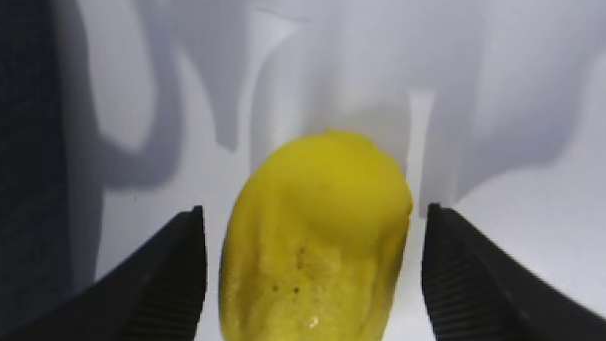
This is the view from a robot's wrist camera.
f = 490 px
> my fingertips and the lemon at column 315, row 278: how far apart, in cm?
Close to 2.1 cm.
